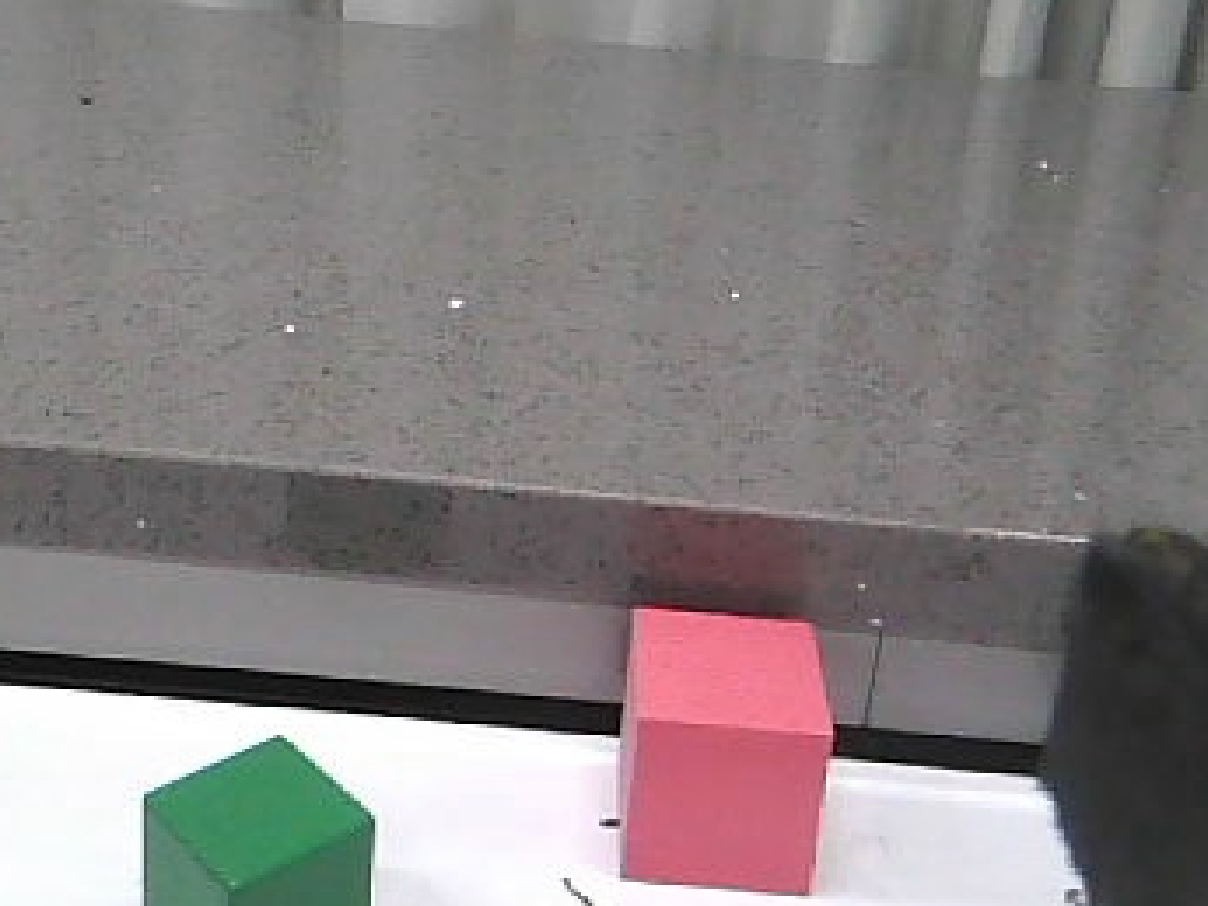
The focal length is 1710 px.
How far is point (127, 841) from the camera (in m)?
0.541
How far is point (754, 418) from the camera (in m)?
0.636
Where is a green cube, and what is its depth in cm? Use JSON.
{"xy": [253, 872], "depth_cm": 46.2}
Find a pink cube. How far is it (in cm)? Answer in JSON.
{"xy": [726, 746], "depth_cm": 51.8}
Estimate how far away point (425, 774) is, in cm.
57.9
